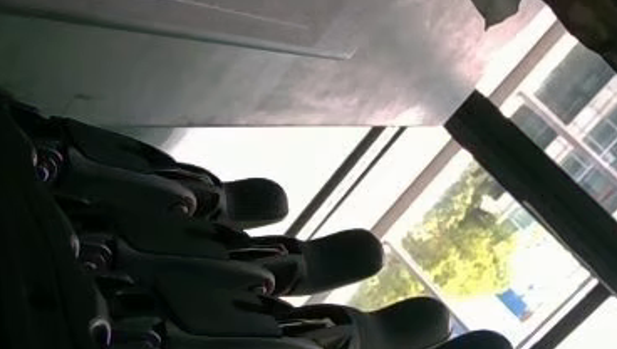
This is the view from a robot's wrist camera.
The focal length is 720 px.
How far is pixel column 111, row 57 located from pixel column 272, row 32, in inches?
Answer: 2.7 in
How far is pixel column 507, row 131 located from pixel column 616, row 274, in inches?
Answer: 26.4 in
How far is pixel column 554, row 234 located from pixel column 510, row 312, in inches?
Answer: 14.2 in
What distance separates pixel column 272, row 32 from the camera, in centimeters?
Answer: 31.3 cm
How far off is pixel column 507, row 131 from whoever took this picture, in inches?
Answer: 112.2 in
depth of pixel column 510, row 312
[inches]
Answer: 112.3 in
